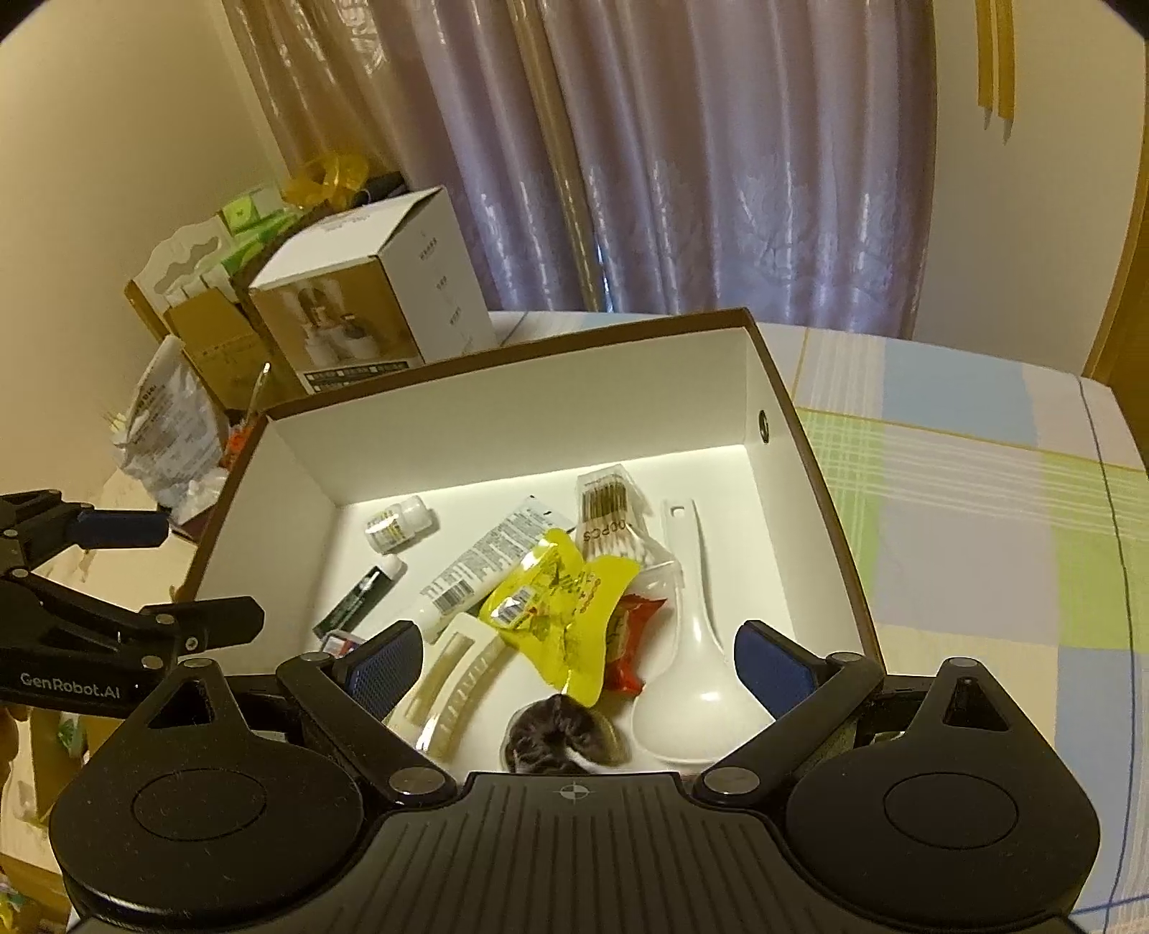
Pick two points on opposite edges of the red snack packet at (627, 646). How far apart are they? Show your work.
Physical size ≈ 5.5 cm
Endpoints: (616, 691), (640, 596)
Size in pixels = √((640 − 616)² + (691 − 596)²) = 98 px
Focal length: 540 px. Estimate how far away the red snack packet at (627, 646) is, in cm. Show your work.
Distance = focal length × physical size ÷ size in pixels = 540 × 5.5 ÷ 98 = 30.3 cm
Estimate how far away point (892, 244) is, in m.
1.031
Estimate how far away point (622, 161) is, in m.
1.139
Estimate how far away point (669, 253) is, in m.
1.295
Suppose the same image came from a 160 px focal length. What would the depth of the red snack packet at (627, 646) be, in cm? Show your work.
Distance = focal length × physical size ÷ size in pixels = 160 × 5.5 ÷ 98 = 9.0 cm
